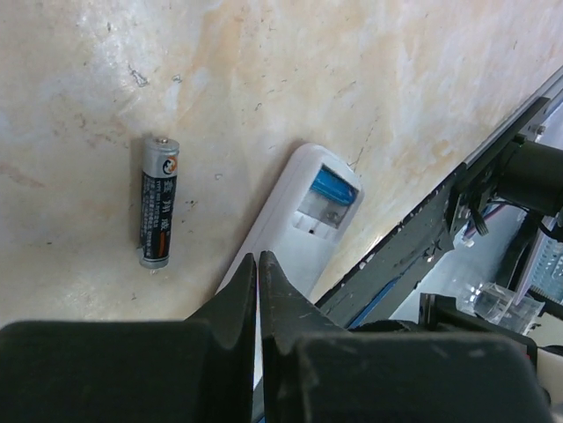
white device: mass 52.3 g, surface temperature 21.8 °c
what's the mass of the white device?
52.3 g
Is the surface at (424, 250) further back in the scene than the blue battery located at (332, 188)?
Yes
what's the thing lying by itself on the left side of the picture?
a black and silver battery
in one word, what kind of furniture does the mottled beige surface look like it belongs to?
table
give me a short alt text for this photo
a dark gripper reaches over a mottled beige surface with a loose battery and a white device with an open battery slot.
